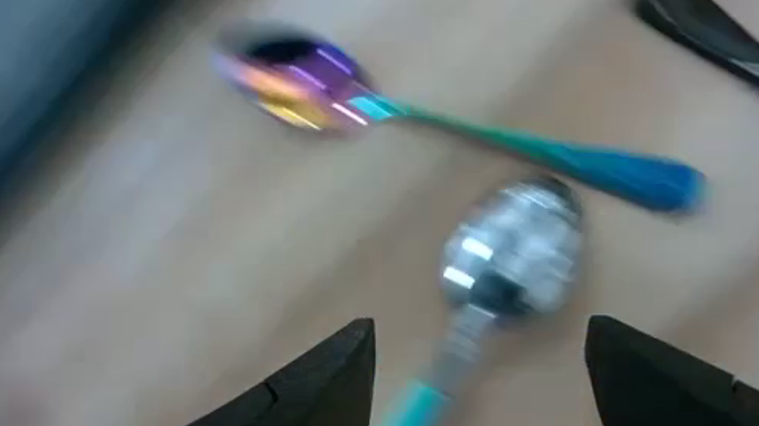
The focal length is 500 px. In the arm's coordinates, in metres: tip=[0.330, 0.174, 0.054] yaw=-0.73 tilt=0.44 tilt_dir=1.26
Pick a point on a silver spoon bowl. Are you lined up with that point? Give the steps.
Silver spoon bowl: at (517, 253)
Where the gripper would land: (501, 316)
Offset right in the image ≈ 0.005 m
Offset up in the image ≈ 0.021 m
Image right, in the arm's axes = (cos(yaw), sin(yaw)) = (cos(-0.73), sin(-0.73)) = (0.745, -0.667)
Image up, in the arm's axes = (-sin(yaw), cos(yaw)) = (0.667, 0.745)
Move = offset right · image right + offset up · image up = 0.005 · (0.745, -0.667) + 0.021 · (0.667, 0.745) = (0.018, 0.012) m
Goal = tip + move = (0.330, 0.174) + (0.018, 0.012) = (0.348, 0.186) m
Length of the move = √(0.018² + 0.012²) = 0.022 m
Lined up (within 0.02 m)? 0.022 ≥ 0.02, so no
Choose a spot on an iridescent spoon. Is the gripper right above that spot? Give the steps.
Iridescent spoon: at (300, 87)
Where the gripper would land: (501, 316)
Offset right in the image ≈ -0.071 m
Offset up in the image ≈ 0.083 m
Image right, in the arm's axes = (cos(yaw), sin(yaw)) = (cos(-0.73), sin(-0.73)) = (0.745, -0.667)
Image up, in the arm's axes = (-sin(yaw), cos(yaw)) = (0.667, 0.745)
Move = offset right · image right + offset up · image up = -0.071 · (0.745, -0.667) + 0.083 · (0.667, 0.745) = (0.002, 0.109) m
Goal = tip + move = (0.330, 0.174) + (0.002, 0.109) = (0.332, 0.283) m
Length of the move = √(0.002² + 0.109²) = 0.109 m
Lined up (within 0.02 m)? 0.109 ≥ 0.02, so no
